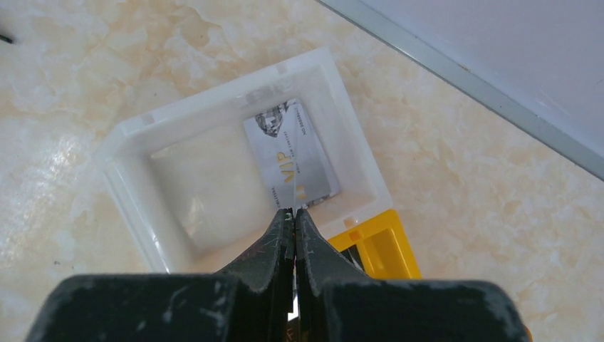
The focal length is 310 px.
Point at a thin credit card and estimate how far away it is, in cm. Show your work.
Location: (296, 171)
Opposite edges: (268, 110), (311, 204)
Size in pixels = sqrt((311 - 268)^2 + (204 - 110)^2) = 103 px
Actual size ≈ 9.3 cm
Distance from the camera = focal length * actual size / size in pixels = 310 * 9.3 / 103 = 28.0 cm
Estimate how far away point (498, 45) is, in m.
0.28
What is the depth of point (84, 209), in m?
0.25
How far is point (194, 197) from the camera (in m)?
0.26
